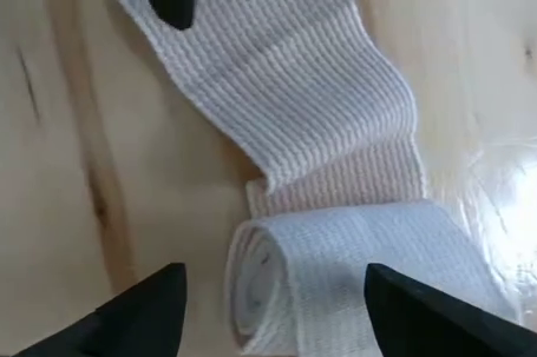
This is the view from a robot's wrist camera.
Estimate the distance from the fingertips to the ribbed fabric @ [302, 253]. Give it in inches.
0.4 in

